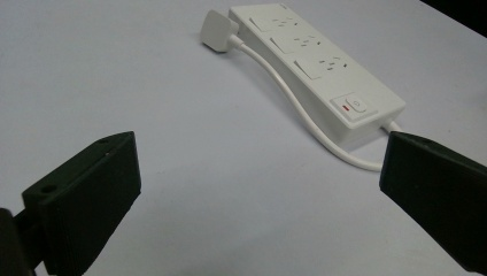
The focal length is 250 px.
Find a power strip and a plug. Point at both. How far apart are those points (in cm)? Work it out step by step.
Power strip: at (350, 105), depth ≈ 22.0 cm
Plug: at (221, 27), depth ≈ 26.4 cm
Gap in the image plane ≈ 14.8 cm
Depth gap = 26.4 − 22.0 = 4.4 cm
Straight-line distance = √(gap in the image plane² + depth gap²) = √(14.8² + 4.4²) = 15.4 cm
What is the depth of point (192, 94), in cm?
22.9
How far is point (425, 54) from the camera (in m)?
0.38
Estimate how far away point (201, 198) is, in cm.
16.8
